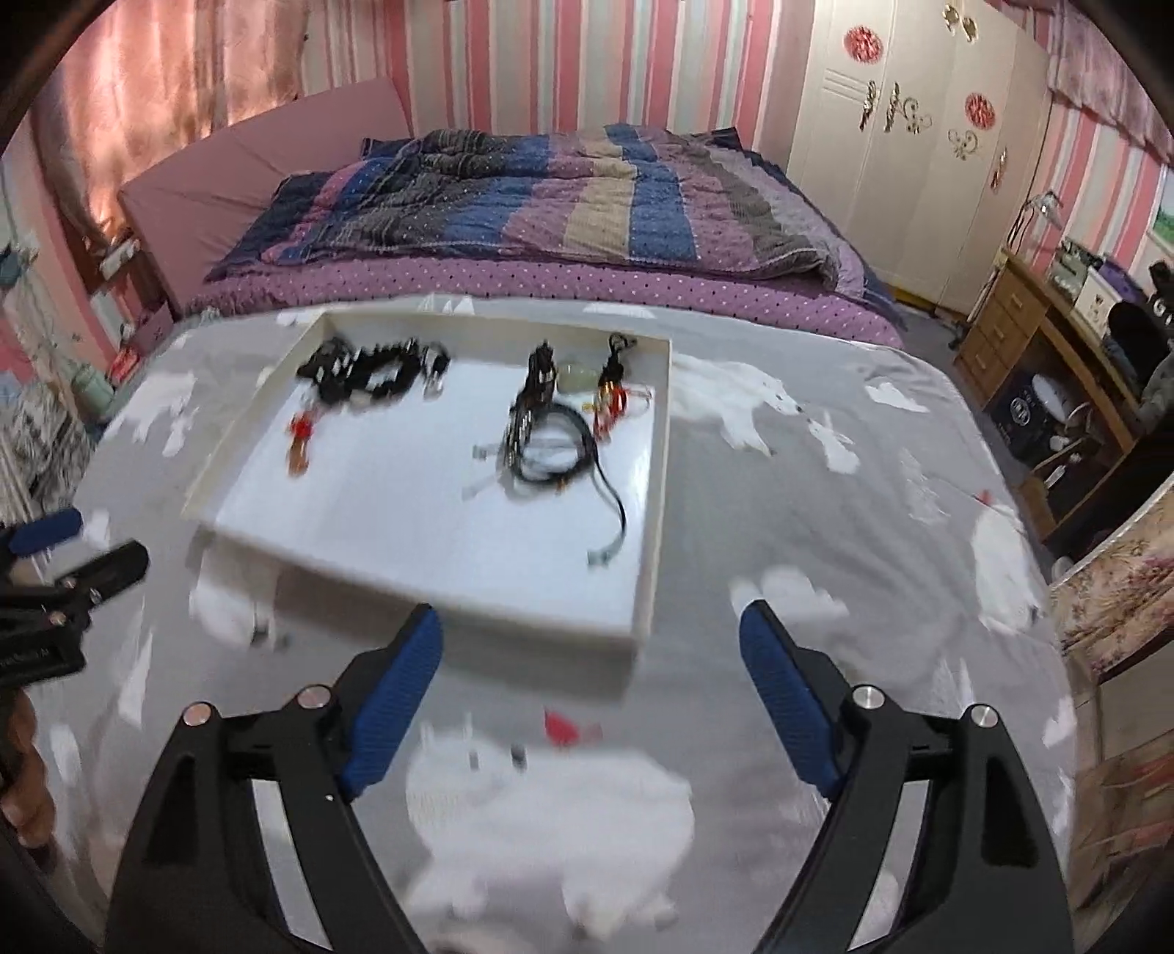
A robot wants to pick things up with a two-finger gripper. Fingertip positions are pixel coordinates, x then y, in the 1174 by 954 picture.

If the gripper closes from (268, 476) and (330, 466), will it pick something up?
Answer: No

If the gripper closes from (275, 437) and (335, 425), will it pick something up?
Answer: Yes

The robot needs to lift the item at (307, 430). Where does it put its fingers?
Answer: [[284, 437], [321, 434]]

